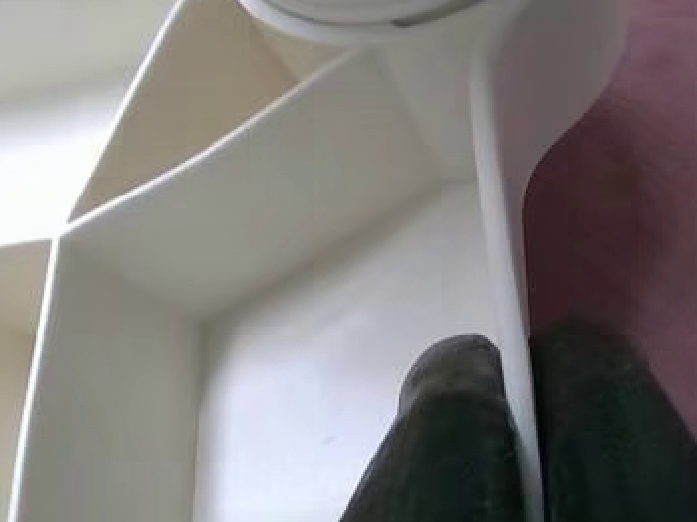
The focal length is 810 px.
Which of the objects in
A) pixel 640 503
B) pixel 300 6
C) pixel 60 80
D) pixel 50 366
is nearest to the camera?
pixel 640 503

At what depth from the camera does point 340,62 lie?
0.367ft

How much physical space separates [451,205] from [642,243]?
3.8 centimetres

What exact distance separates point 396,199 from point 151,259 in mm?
45

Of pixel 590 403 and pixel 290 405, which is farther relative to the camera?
pixel 290 405

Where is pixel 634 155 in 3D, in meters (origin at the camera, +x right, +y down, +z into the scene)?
(0.057, -0.021, 0.158)

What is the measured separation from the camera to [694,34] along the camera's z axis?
166 mm

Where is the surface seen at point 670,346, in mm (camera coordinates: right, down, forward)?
(58, 15, 139)

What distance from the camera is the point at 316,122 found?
0.13 meters

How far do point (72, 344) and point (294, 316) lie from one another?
3.9 centimetres

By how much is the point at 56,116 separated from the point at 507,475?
176 mm

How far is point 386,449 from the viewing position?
70 mm

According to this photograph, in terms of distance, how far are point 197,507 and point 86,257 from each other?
4.9cm

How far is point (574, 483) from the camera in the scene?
6.2 centimetres

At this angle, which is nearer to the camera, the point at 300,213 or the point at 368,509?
the point at 368,509

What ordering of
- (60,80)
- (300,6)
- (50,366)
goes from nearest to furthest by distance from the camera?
(300,6) < (50,366) < (60,80)

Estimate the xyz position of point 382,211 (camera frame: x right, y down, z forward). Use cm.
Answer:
(0.7, -0.9, 15.2)

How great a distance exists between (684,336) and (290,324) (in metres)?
0.07

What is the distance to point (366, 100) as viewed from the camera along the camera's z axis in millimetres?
123

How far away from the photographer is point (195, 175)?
13.2 cm

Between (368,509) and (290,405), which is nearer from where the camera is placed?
(368,509)

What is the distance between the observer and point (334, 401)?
14.6cm

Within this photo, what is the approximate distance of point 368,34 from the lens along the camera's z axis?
4.07 inches
